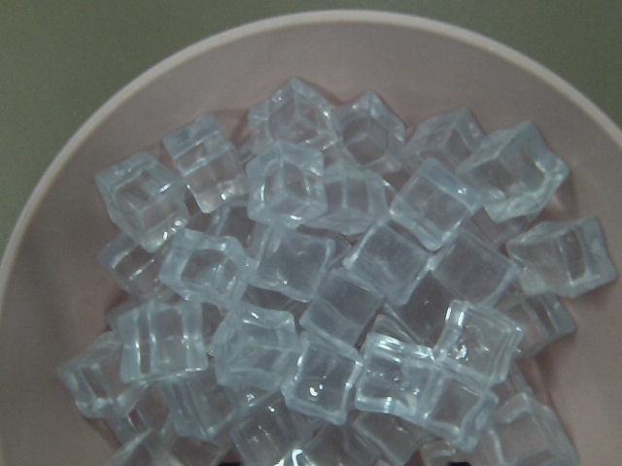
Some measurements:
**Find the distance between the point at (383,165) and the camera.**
16.5 centimeters

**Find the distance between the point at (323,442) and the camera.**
15.8 centimeters

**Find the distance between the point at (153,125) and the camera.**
14.2 centimeters

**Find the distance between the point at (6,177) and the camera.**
24.6 centimeters

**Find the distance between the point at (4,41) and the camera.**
25.8 centimeters

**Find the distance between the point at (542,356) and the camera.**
16.5 centimeters

